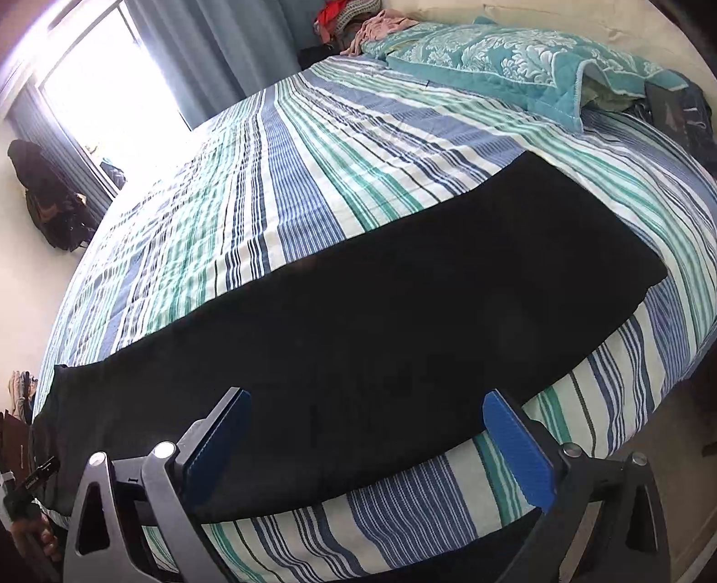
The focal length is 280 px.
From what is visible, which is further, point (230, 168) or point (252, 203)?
point (230, 168)

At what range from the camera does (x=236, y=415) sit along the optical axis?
0.294 feet

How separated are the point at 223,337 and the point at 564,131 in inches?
15.88

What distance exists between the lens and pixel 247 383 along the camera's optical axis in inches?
6.10

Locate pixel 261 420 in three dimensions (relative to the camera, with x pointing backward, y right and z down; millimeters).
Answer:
(-137, -55, 71)

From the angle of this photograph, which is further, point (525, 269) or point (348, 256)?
point (348, 256)

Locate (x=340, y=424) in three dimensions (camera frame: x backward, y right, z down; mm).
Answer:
(-124, -9, 64)

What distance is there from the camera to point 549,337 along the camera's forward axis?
0.381 feet

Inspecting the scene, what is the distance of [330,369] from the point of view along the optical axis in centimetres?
14.4

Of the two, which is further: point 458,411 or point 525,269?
point 525,269

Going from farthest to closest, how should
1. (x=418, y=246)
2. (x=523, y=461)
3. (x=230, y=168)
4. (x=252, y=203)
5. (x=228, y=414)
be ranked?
(x=230, y=168)
(x=252, y=203)
(x=418, y=246)
(x=228, y=414)
(x=523, y=461)

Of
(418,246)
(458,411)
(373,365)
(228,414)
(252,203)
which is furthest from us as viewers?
(252,203)

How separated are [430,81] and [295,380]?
0.575 metres

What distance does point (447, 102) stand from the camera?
1.118 feet

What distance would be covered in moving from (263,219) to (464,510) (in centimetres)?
30.7

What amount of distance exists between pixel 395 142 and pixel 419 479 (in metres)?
0.333

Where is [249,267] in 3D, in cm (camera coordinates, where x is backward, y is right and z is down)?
(-23.5, -9.7, -2.2)

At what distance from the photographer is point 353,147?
33.1 cm

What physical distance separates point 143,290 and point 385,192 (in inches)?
13.60

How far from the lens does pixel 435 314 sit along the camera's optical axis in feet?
0.474

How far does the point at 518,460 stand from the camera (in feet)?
0.212

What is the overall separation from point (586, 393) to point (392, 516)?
0.372 ft

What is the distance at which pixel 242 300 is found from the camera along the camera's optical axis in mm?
200
